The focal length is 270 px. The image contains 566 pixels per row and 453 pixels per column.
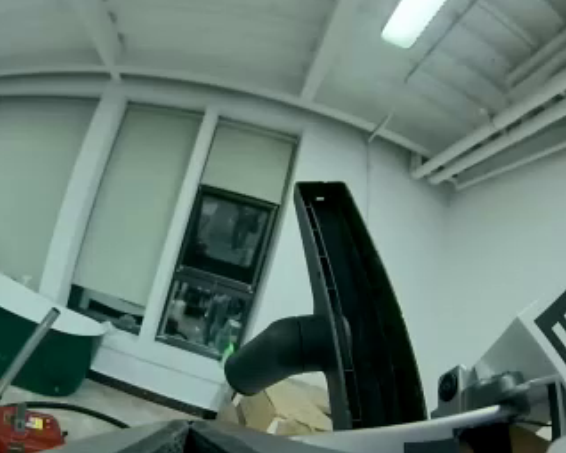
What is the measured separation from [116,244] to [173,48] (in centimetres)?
176.3

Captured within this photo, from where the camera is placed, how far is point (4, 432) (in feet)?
1.11

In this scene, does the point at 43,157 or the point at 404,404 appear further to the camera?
the point at 43,157

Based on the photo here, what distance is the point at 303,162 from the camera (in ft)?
7.71

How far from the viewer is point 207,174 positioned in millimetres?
2316

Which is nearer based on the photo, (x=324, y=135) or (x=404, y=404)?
(x=404, y=404)

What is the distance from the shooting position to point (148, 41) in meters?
1.97

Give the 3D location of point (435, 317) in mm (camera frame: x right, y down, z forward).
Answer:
(1425, 745, 2396)

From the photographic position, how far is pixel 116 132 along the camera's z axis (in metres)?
2.16

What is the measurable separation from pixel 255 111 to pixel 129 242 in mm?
1572

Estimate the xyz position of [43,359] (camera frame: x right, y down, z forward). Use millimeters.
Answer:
(-1419, 782, 1056)

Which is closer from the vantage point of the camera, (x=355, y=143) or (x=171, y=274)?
(x=171, y=274)

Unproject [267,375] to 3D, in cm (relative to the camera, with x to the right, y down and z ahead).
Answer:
(-0.5, 10.0, 16.7)

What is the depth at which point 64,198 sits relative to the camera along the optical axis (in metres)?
1.78

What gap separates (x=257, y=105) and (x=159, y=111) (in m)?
0.90

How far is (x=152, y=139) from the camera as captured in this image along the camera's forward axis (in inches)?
88.66

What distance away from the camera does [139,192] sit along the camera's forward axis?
2115 millimetres

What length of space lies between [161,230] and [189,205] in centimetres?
32.4

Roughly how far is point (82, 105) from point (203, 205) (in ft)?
5.24

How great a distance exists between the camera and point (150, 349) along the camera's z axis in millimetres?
1724

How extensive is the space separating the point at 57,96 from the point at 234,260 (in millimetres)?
2470
